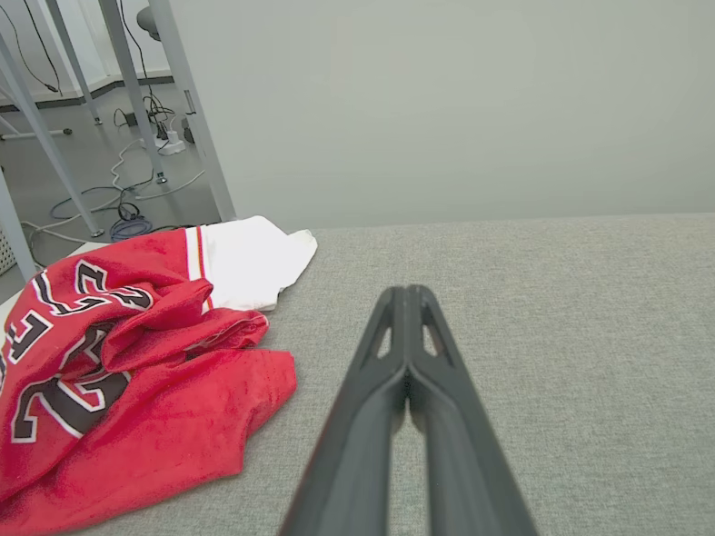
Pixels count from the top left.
more distant of the surface at (456, 122) / the surface at (130, 491): surface at (456, 122)
the surface at (488, 81) distance from lens (inches): 23.0
larger camera distance the surface at (27, 43) or the surface at (204, 185): surface at (27, 43)
the surface at (581, 177) distance from the surface at (456, 122) (inches): 8.3
the surface at (278, 292) z distance from camera (inches): 14.8
